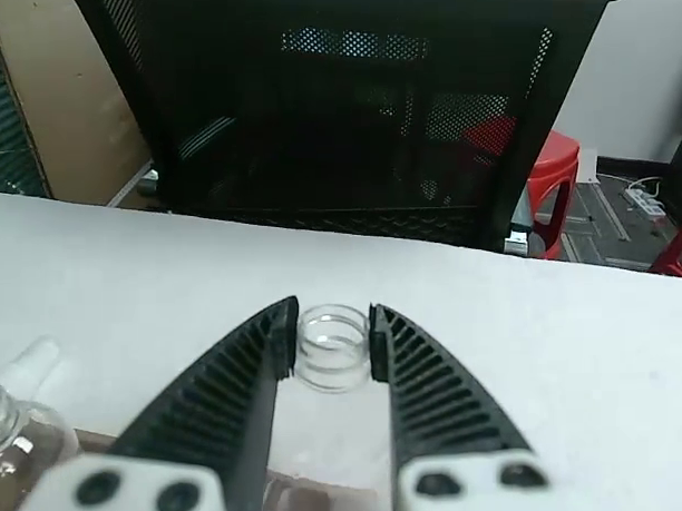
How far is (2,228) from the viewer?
0.41m

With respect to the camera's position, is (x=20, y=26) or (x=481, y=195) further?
(x=20, y=26)

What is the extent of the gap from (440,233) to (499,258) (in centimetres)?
18.2

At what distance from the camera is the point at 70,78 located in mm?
1100

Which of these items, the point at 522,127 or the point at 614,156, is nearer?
the point at 522,127

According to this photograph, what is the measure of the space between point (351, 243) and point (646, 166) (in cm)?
211.1

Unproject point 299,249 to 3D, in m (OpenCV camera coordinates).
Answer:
(-0.034, -0.005, 0.408)

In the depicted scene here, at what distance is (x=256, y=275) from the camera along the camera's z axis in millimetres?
379

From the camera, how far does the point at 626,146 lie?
2042mm

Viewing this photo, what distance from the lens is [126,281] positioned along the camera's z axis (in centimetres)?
36.5

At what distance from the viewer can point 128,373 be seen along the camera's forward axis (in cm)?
29.9

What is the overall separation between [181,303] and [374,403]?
6.00 inches

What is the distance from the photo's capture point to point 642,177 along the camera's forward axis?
2.12 m

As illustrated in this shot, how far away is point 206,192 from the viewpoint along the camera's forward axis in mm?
586

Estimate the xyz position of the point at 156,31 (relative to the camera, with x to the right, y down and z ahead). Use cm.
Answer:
(-16.1, -19.5, 44.0)

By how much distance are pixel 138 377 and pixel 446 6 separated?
0.32 metres

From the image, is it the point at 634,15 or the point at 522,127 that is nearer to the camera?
the point at 522,127
